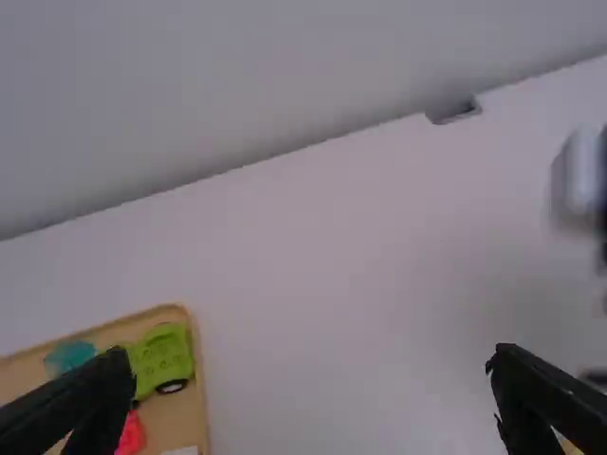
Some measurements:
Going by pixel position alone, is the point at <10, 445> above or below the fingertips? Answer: Below
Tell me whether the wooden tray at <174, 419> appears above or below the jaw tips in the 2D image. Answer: Below
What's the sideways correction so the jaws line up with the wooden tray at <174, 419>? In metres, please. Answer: 0.126 m to the left
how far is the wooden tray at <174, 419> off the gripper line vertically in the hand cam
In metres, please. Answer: 0.229 m down
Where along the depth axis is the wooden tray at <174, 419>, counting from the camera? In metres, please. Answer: Approximately 0.335 m
